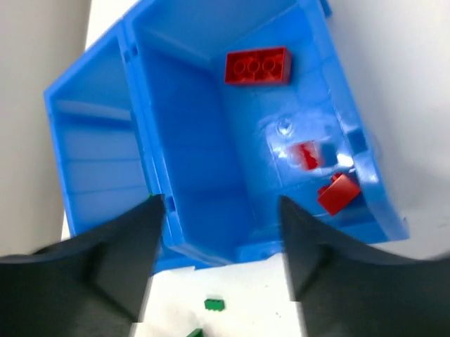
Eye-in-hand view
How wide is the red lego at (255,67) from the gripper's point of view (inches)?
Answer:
1.3 inches
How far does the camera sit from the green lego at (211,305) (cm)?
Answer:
32.8 centimeters
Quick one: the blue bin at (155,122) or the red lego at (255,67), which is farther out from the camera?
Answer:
the red lego
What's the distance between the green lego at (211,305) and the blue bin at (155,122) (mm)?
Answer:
230 millimeters
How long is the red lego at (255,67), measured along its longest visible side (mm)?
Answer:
66 millimeters
